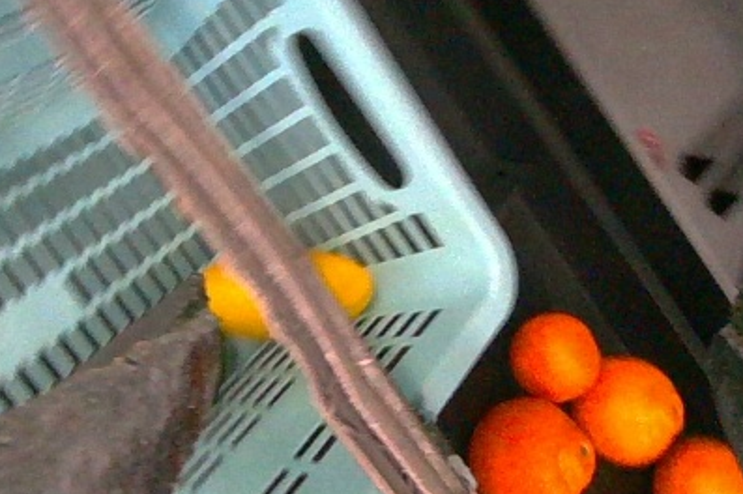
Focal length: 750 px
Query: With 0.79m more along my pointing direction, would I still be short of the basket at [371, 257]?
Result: No
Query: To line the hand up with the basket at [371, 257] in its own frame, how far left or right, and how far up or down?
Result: Left 0.032m, down 0.238m
